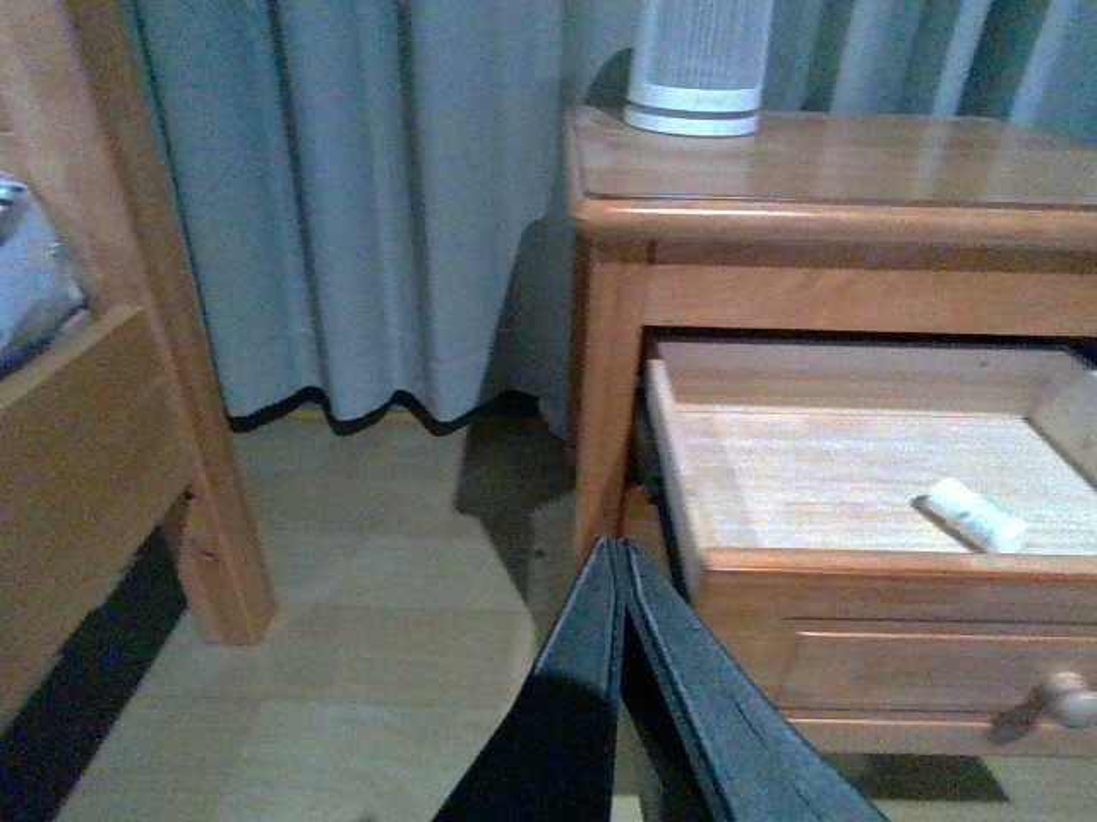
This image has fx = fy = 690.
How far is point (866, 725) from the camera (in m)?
0.356
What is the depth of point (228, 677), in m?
0.687
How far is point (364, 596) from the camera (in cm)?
78.6
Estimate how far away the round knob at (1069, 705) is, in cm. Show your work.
Actual span ≈ 2.5 cm
Opposite edges: (1069, 672), (1069, 726)
Span in pixels = 726 − 672 = 54 px
Depth = focal length × actual span ÷ span in pixels = 690 × 2.5 ÷ 54 = 31.9 cm
